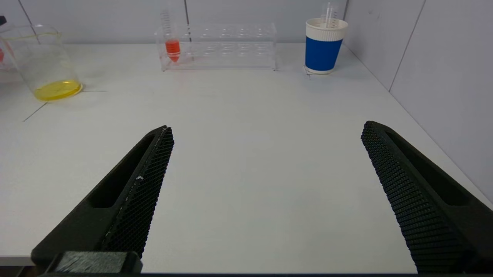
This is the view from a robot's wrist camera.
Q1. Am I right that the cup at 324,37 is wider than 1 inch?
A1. yes

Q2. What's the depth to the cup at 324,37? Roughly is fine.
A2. 18 inches

